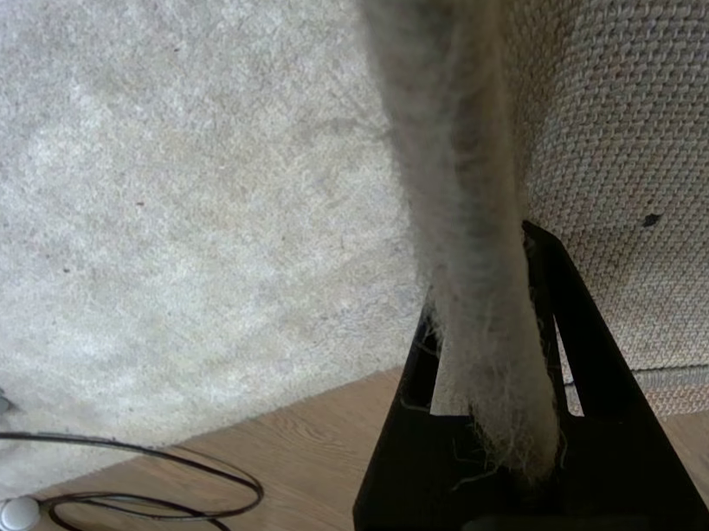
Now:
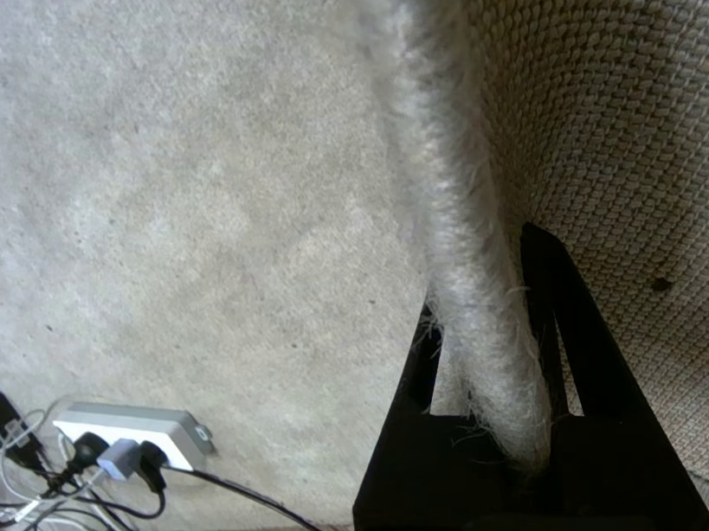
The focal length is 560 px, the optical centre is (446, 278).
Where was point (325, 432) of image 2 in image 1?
[136, 355]
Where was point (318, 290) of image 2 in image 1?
[72, 201]
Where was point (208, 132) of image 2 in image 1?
out of view
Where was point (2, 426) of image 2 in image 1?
out of view
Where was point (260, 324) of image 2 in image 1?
[14, 255]
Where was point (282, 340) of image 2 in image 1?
[49, 267]
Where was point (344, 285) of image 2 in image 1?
[101, 191]
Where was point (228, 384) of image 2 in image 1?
[2, 330]
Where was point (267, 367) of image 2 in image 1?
[42, 300]
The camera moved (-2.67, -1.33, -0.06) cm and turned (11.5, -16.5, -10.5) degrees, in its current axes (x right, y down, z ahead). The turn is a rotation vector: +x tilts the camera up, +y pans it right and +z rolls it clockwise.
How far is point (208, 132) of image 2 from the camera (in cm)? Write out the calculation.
In image 1: out of view, so can't triangulate
Estimated depth ~ 35.3 cm
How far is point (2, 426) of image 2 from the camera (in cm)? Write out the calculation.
In image 1: out of view, so can't triangulate
Estimated depth ~ 76.5 cm
